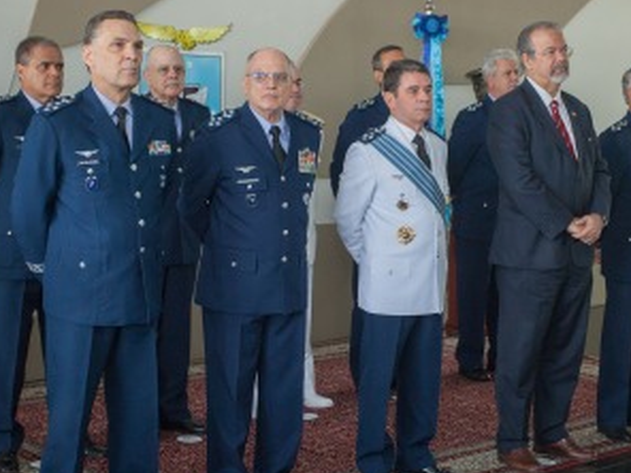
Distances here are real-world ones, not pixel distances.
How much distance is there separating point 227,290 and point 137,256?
46 centimetres

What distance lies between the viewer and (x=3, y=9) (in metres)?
6.13

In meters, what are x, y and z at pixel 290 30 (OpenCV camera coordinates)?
(-0.14, -1.20, 7.20)

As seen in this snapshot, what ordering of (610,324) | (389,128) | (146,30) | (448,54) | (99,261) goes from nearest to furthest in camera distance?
(99,261) < (389,128) < (610,324) < (146,30) < (448,54)

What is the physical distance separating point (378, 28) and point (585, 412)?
9.84ft

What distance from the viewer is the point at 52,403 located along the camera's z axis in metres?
3.64

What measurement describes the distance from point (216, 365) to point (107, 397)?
16.7 inches

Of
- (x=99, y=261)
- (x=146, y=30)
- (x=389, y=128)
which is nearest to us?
(x=99, y=261)

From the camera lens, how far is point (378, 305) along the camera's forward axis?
13.8 feet

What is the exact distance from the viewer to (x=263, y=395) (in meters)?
4.10

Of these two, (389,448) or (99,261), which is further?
(389,448)

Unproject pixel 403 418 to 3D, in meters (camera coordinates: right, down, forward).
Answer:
(0.32, 0.66, 4.48)

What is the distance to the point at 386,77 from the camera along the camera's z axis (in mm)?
4269

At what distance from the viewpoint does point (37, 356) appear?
6.49 metres

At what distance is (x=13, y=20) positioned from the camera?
20.2 ft

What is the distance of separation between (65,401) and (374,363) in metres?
1.13

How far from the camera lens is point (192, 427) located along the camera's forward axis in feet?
17.3

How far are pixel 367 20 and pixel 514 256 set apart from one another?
11.0 ft

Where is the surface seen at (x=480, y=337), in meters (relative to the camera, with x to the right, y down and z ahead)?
(0.86, 0.53, 6.39)

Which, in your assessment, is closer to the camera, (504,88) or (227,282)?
(227,282)

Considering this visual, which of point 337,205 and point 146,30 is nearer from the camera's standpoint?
point 337,205

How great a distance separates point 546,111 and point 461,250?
6.58 feet

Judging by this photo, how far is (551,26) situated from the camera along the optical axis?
4454 mm
